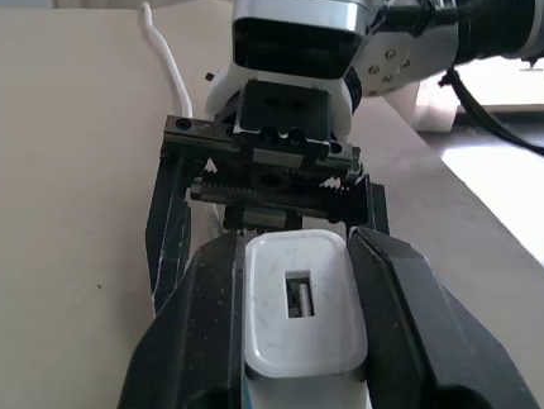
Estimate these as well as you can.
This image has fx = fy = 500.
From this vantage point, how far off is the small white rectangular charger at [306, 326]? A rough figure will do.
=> 8 centimeters
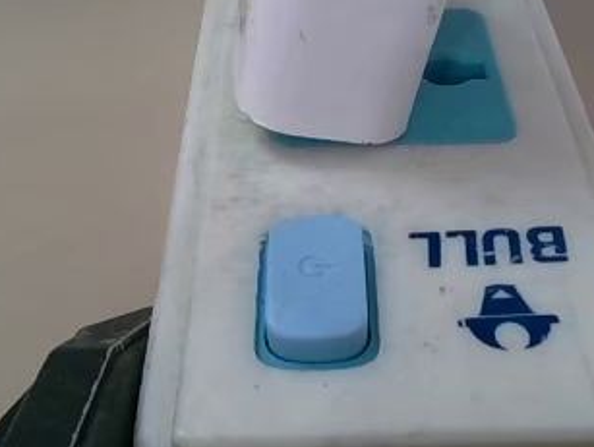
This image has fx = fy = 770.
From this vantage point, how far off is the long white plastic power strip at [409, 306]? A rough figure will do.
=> 8 centimeters
